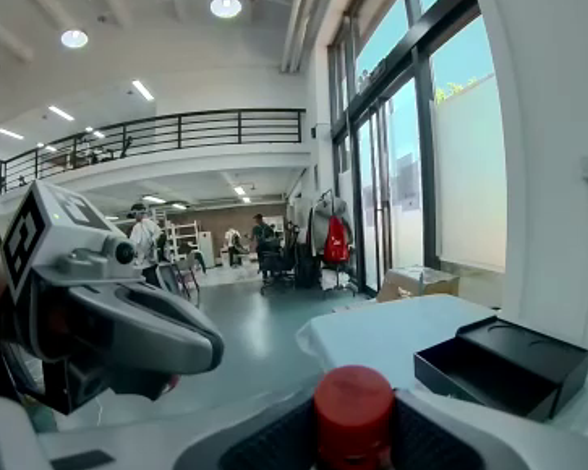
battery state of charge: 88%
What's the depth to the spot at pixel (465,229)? 1.5 m
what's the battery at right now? The battery is at 88%.
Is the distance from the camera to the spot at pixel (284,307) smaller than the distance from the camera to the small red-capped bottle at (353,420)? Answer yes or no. no
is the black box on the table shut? No, its lid is open.
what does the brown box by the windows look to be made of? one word Cardboard
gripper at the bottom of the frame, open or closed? It's closed around a red, round-topped object.
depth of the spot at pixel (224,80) 5.0 m
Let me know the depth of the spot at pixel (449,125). 1.6 m
